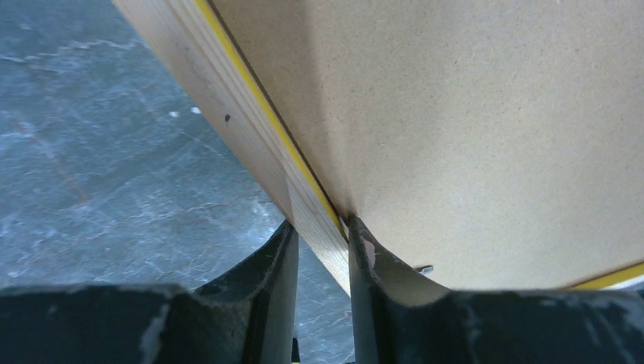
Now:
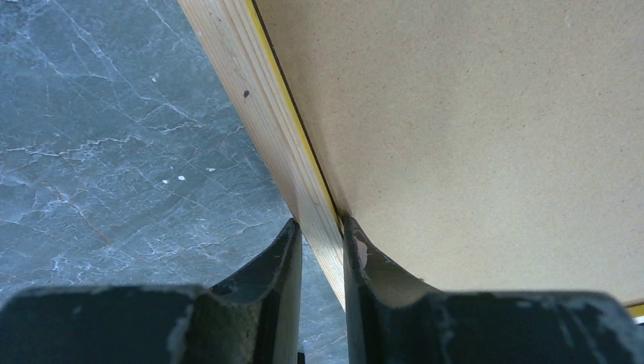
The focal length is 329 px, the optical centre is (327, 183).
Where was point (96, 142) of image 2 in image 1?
[83, 46]
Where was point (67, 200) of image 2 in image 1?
[31, 133]
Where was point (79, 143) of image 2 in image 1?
[58, 45]
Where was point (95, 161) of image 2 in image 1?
[79, 77]
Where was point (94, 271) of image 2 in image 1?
[58, 239]
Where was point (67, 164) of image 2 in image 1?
[37, 79]
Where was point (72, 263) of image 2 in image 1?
[28, 227]
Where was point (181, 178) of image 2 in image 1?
[196, 111]
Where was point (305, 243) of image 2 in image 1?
moved
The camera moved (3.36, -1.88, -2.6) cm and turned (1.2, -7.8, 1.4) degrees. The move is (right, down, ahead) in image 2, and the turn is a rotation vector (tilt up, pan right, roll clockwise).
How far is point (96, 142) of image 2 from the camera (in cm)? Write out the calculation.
In image 1: (83, 46)
Lens distortion: small
Corrected for the turn = (83, 46) rotated by (-1.2, 7.8, -1.4) degrees = (145, 70)
Shift in y = 70 - 142 = -72 px
Pixels from centre = 70 - 183 = -113 px
Depth = (focal length * move down - pixels from centre * move ahead) / shift = (329 * (-1.88) - (-113) * (-2.6)) / (-72) = (-618.52 - 293.8) / (-72) = -912.32 / (-72) = 12.7 cm
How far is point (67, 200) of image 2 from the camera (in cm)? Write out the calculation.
In image 1: (31, 133)
Lens distortion: small
Corrected for the turn = (31, 133) rotated by (-1.2, 7.8, -1.4) degrees = (103, 151)
Shift in y = 151 - 200 = -49 px
Pixels from centre = 151 - 183 = -32 px
Depth = (focal length * move down - pixels from centre * move ahead) / shift = (329 * (-1.88) - (-32) * (-2.6)) / (-49) = (-618.52 - 83.2) / (-49) = -701.72 / (-49) = 14.3 cm
